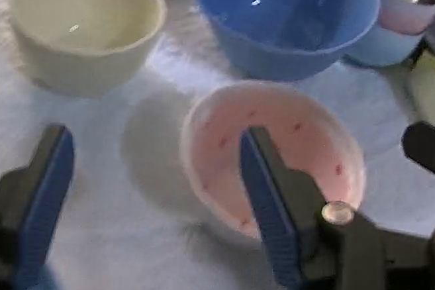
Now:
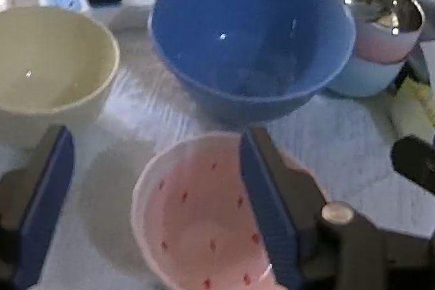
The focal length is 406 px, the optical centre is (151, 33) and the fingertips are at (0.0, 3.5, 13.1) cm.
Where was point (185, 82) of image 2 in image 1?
[223, 37]
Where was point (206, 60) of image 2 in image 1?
[242, 20]
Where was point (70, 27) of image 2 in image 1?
out of view
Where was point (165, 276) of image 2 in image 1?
[209, 211]
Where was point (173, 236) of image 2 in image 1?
[213, 177]
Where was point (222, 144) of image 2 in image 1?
[259, 95]
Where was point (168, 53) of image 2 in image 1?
[210, 9]
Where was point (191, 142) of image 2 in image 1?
[231, 90]
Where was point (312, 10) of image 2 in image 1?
out of view
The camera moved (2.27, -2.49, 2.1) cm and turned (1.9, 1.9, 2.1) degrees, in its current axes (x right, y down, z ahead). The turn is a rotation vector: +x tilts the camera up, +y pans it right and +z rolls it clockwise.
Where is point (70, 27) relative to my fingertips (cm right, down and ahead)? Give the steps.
Same point in image 1: out of view, so can't triangulate
Estimated depth: about 32.4 cm
Right of the camera = (x - centre x) * depth / focal length = (70 - 151) * 32.4 / 406 = -6.5 cm
Down from the camera = (y - centre y) * depth / focal length = (27 - 33) * 32.4 / 406 = -0.5 cm
Offset = (right, down, depth) - fingertips = (-6.5, -0.5, 32.4) - (0.0, 3.5, 13.1) = (-6.5, -4.0, 19.3) cm
Between the fingers? no
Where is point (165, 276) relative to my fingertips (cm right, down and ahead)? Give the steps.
Same point in image 1: (209, 211)
Lens distortion: too large to triangulate
Estimated depth: about 17.2 cm
Right of the camera: about 0.7 cm
Down from the camera: about 11.8 cm
Offset = (right, down, depth) - fingertips = (0.7, 11.8, 17.2) - (0.0, 3.5, 13.1) = (0.7, 8.3, 4.1) cm
Between the fingers? no
